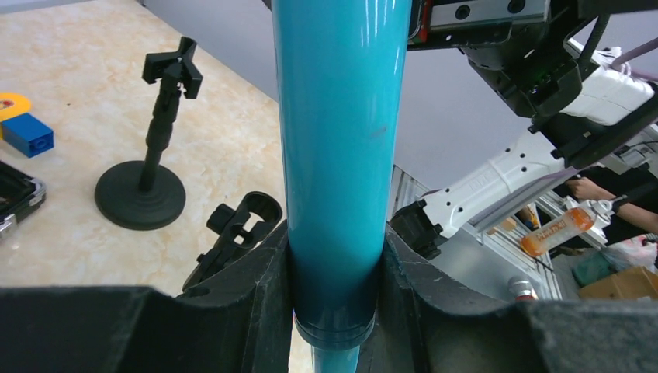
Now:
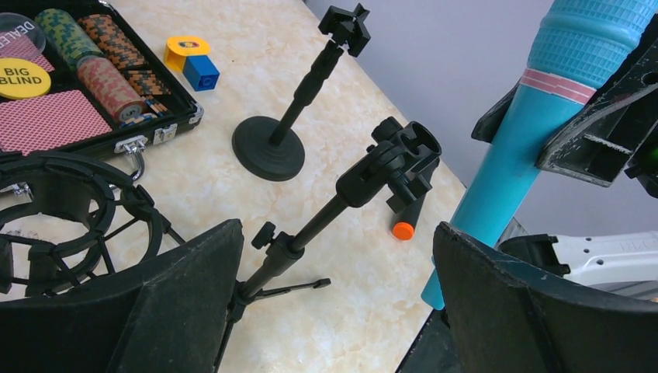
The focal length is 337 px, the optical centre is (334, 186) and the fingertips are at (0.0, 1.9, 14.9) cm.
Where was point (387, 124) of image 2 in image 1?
[219, 214]
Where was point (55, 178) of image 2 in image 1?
out of view
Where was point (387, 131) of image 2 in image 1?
[219, 222]
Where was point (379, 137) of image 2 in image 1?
[214, 227]
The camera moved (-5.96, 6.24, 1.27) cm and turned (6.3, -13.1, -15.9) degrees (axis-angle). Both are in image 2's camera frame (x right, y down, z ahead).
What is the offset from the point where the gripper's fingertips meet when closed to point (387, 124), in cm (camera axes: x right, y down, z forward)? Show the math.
In image 1: (219, 214)
Lens distortion: small
Corrected for the turn = (219, 214) rotated by (-6.3, 13.1, 15.9) degrees = (290, 228)
Shift in y = 228 - 124 = 104 px
Pixels from centre = 228 - 186 = 42 px
Depth = (focal length * move down - pixels from centre * move ahead) / shift = (337 * 6.24 - 42 * 1.27) / 104 = (2102.88 - 53.34) / 104 = 2049.54 / 104 = 19.7 cm
Right of the camera = (x - centre x) * depth / focal length = (387 - 334) * 19.7 / 337 = 3.1 cm
Down from the camera = (y - centre y) * depth / focal length = (124 - 186) * 19.7 / 337 = -3.6 cm
Offset = (right, down, depth) - fingertips = (3.1, -3.6, 19.7) - (0.0, 1.9, 14.9) = (3.1, -5.5, 4.8) cm
Is that point where the fingertips would close? no
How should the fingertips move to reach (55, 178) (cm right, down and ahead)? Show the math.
In image 1: out of view, so can't triangulate
Depth: about 16.5 cm
Right of the camera: about -13.9 cm
Down from the camera: about -0.4 cm
Offset = (right, down, depth) - fingertips = (-13.9, -0.4, 16.5) - (0.0, 1.9, 14.9) = (-13.9, -2.3, 1.6) cm
Is that point where the fingertips would close? no
